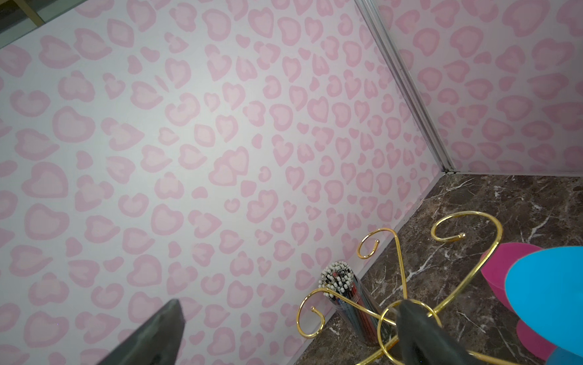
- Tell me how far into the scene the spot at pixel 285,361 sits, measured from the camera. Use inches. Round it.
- Estimated at 25 inches.
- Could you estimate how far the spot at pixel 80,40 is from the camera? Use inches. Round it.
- About 18 inches from the camera.
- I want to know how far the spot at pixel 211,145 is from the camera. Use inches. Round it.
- I'd say 22 inches.
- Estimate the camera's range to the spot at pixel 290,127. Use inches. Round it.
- Roughly 25 inches.
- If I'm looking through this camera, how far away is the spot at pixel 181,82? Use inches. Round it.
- It's 21 inches away.
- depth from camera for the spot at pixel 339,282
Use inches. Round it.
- It's about 19 inches away.
